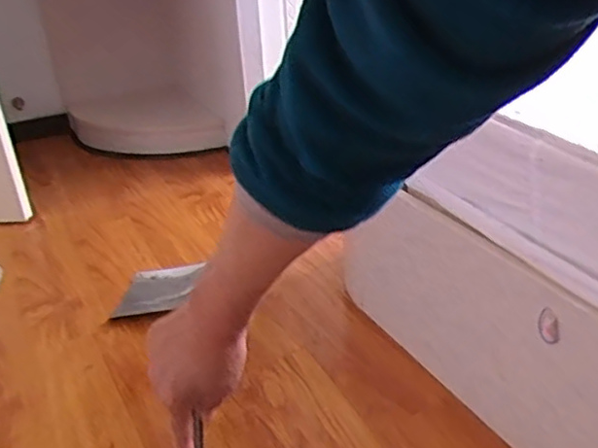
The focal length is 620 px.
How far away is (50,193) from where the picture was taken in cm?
160.9

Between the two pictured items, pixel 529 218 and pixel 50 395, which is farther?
pixel 50 395

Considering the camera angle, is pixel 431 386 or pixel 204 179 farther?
pixel 204 179

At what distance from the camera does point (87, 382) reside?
1070mm

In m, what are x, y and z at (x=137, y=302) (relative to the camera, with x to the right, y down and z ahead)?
(-0.325, 0.159, 1.260)

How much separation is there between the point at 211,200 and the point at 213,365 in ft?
4.016

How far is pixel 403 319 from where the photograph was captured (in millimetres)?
1072

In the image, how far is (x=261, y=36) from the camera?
1872 millimetres

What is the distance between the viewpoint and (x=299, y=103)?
0.344 m

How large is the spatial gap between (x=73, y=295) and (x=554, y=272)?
3.113 ft

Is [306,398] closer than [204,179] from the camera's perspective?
Yes

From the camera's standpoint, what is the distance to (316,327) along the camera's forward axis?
1159 mm

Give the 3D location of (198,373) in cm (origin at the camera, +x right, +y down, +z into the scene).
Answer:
(-7.9, 11.8, 49.0)

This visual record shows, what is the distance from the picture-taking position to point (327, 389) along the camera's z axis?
1055 mm

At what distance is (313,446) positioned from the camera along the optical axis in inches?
37.00

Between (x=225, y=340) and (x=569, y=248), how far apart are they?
18.56 inches

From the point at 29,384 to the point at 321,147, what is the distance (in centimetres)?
92.7

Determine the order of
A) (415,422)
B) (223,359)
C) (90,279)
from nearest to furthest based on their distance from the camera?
(223,359) → (415,422) → (90,279)

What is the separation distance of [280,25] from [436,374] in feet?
4.261

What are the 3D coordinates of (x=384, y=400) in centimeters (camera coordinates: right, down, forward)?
(14.2, 29.3, 102.3)

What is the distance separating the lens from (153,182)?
5.512 feet

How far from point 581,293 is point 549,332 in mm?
77

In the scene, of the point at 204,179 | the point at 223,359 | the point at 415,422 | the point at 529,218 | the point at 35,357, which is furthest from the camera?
the point at 204,179
